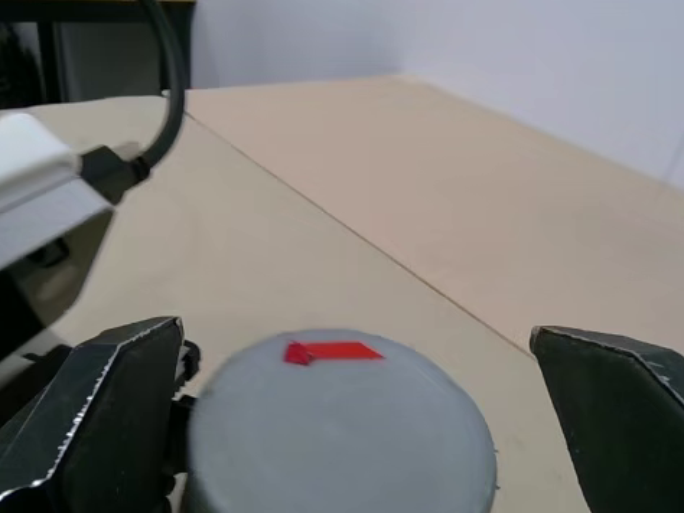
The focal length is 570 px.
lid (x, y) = 338,450
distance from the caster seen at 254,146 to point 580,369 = Not in this picture
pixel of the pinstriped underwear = Not in the image
